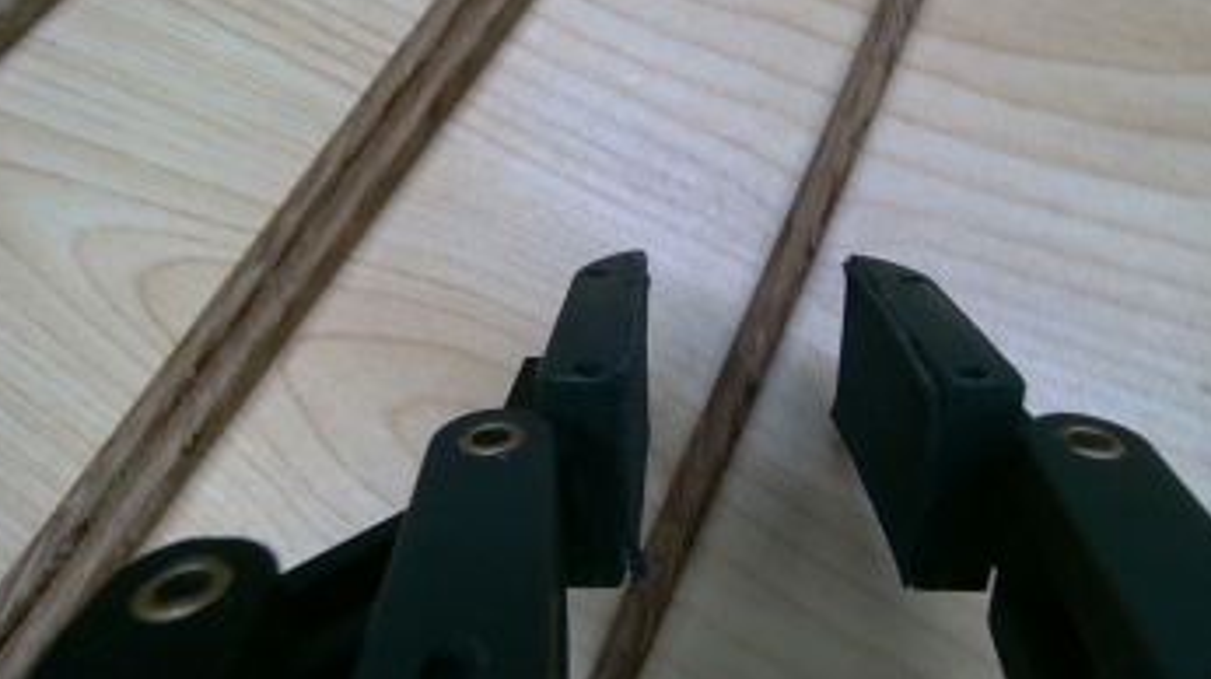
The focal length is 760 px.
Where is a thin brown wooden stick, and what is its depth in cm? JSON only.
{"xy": [110, 509], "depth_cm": 11.2}
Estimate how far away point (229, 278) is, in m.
0.122
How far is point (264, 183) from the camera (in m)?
0.131
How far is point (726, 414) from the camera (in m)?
0.114
